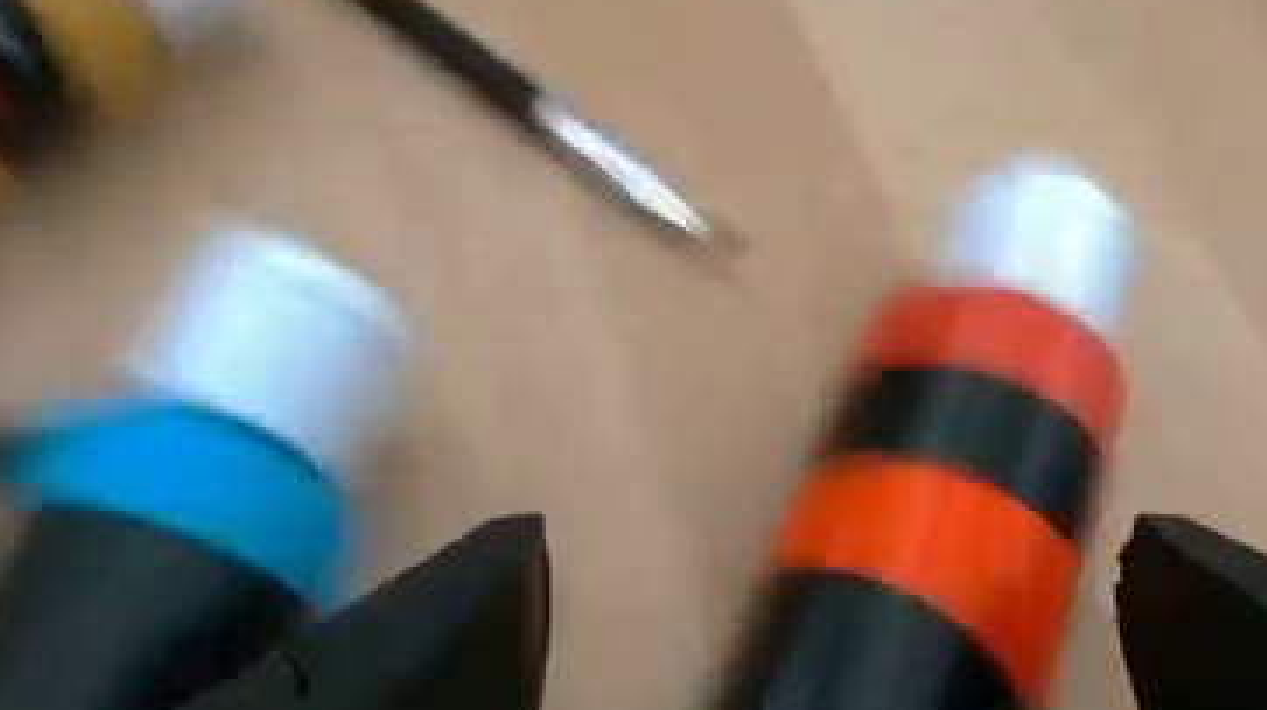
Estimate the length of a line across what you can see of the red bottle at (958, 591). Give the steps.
True size: about 3.2 cm
Edge pixels: (773, 545), (1065, 618)
Size in pixels = sqrt((1065 - 773)^2 + (618 - 545)^2) = 301 px
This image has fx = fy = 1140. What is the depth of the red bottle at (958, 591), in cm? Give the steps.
Distance from the camera = focal length * true size / size in pixels = 1140 * 3.2 / 301 = 12.1 cm
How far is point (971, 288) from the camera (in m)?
0.136
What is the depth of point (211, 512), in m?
0.106
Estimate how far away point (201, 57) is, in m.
0.174
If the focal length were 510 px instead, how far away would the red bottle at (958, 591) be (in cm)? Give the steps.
Distance from the camera = focal length * true size / size in pixels = 510 * 3.2 / 301 = 5.4 cm
